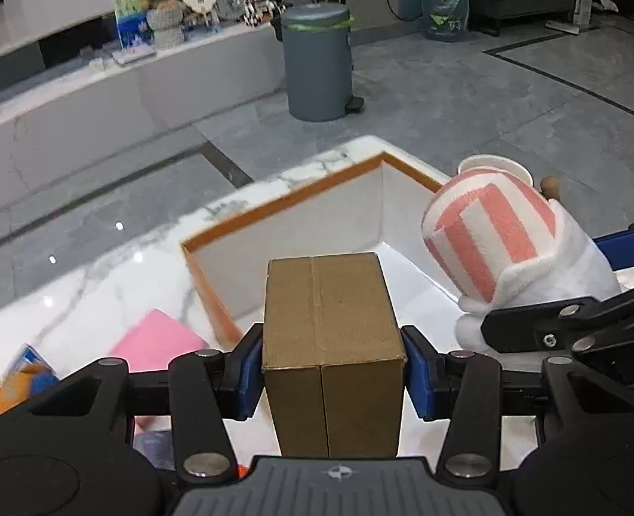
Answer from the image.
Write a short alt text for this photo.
A black gripper holds a small brown cardboard box above a marble-patterned table with a white, brown-rimmed tray on it.
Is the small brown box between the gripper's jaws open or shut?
The small brown box is shut.
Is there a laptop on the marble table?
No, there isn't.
Not the pixel distance, the real one: how far is the tabletop at <39, 301> from the cardboard box at <332, 348>, in cm? Format: JSON
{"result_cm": 48.7}
